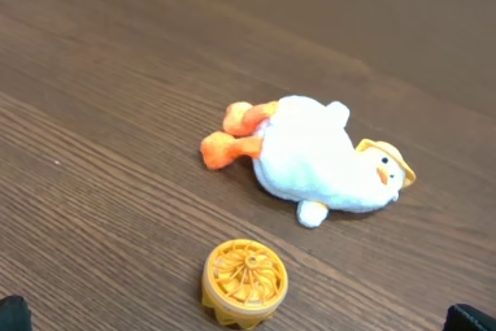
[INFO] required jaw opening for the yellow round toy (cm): 5.0
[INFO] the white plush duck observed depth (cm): 31.0
